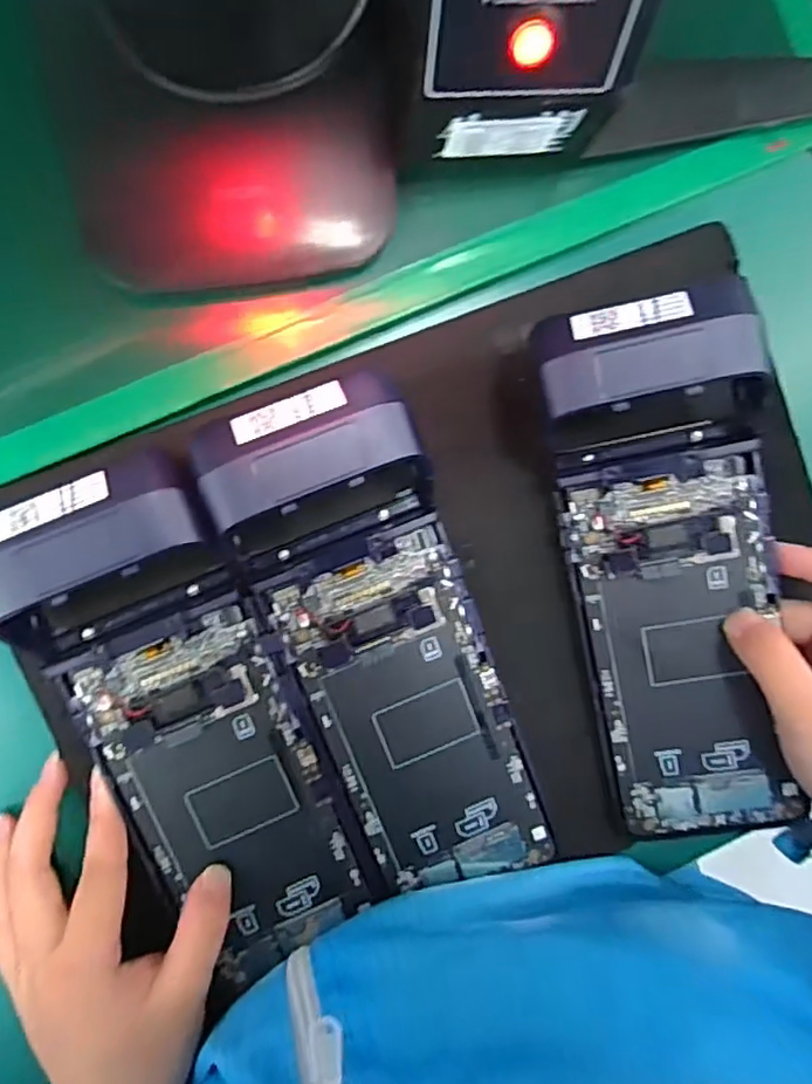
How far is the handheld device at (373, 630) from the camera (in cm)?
28.8
